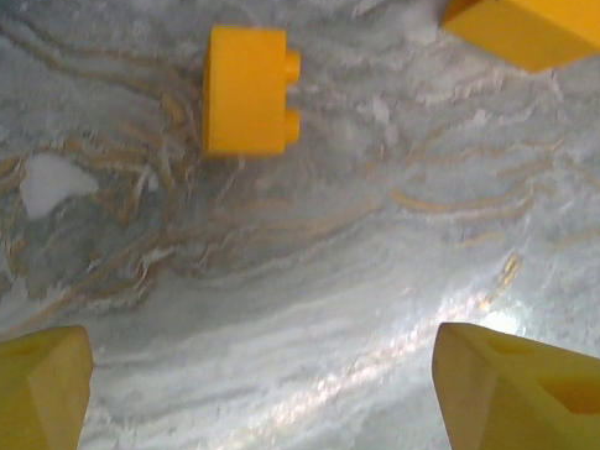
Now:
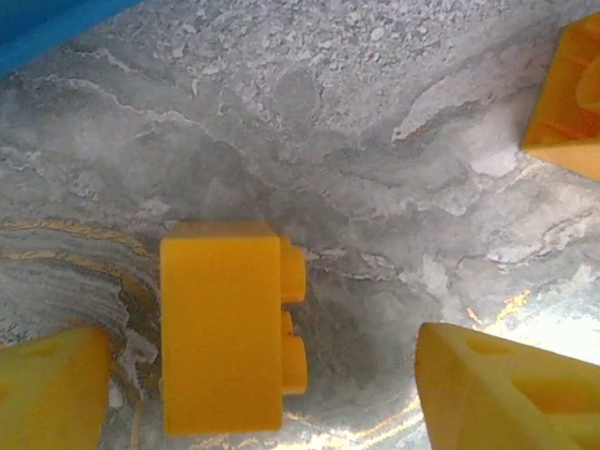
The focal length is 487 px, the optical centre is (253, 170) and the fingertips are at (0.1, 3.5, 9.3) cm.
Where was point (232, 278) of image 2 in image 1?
[257, 52]
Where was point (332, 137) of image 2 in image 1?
[312, 9]
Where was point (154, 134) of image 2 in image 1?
out of view
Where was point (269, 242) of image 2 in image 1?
[280, 33]
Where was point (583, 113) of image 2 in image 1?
out of view
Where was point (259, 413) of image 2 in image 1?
[271, 138]
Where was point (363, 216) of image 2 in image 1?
[332, 65]
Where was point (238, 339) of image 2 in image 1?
[259, 90]
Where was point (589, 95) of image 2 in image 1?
out of view
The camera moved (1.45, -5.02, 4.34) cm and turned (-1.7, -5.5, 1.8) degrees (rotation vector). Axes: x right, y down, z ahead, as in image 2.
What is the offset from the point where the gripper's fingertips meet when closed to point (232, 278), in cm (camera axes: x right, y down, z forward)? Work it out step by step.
Same point in image 1: (257, 52)
Lens distortion: small
With the camera's turn undone = (257, 52) rotated by (1.7, 5.5, -1.8) degrees = (300, 35)
Disparity in y = 35 - 278 = -243 px
Pixels from centre = 35 - 170 = -135 px
Depth = (focal length * move down - pixels from centre * move ahead) / disparity = (487 * (-5.02) - (-135) * 4.34) / (-243) = (-2444.74 - (-585.9)) / (-243) = -1858.84 / (-243) = 7.6 cm
Right of the camera = (x - centre x) * depth / focal length = (232 - 253) * 7.6 / 487 = -0.3 cm
Down from the camera = (y - centre y) * depth / focal length = (278 - 170) * 7.6 / 487 = 1.7 cm
Offset = (right, down, depth) - fingertips = (-0.3, 1.7, 7.6) - (0.1, 3.5, 9.3) = (-0.4, -1.8, -1.7) cm
Between the fingers? no
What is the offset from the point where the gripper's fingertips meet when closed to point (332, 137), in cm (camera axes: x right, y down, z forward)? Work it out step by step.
Same point in image 1: (312, 9)
Lens distortion: small
With the camera's turn undone = (312, 9) rotated by (1.7, 5.5, -1.8) degrees = (356, -13)
Disparity in y = -13 - 137 = -150 px
Pixels from centre = -13 - 170 = -183 px
Depth = (focal length * move down - pixels from centre * move ahead) / disparity = (487 * (-5.02) - (-183) * 4.34) / (-150) = (-2444.74 - (-794.22)) / (-150) = -1650.52 / (-150) = 11.0 cm
Right of the camera = (x - centre x) * depth / focal length = (332 - 253) * 11.0 / 487 = 1.8 cm
Down from the camera = (y - centre y) * depth / focal length = (137 - 170) * 11.0 / 487 = -0.7 cm
Offset = (right, down, depth) - fingertips = (1.8, -0.7, 11.0) - (0.1, 3.5, 9.3) = (1.7, -4.2, 1.7) cm
Between the fingers? no
